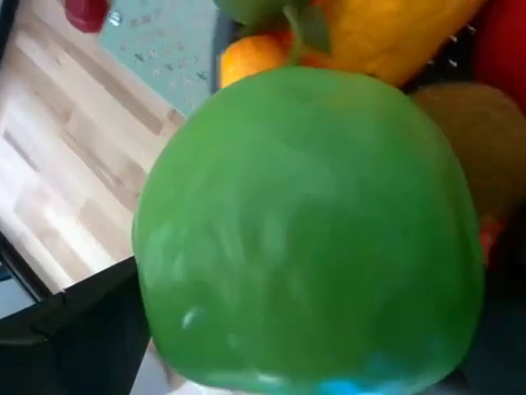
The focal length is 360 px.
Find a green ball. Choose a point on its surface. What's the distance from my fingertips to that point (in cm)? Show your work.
Where the fingertips would meet: pixel (295, 262), depth ≈ 11.0 cm
Green ball: pixel (305, 219), depth ≈ 6.2 cm
Forward = object depth - fingertip depth = 6.2 - 11.0 = -4.8 cm
Right of the fingertips ≈ -0.3 cm
Down from the fingertips ≈ -1.6 cm
Total distance = √(forward² + right² + down²) = √((-4.8)² + (-0.3)² + (-1.6)²) = 5.1 cm
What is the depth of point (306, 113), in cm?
6.9
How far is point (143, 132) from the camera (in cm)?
41.6
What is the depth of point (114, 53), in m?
0.244
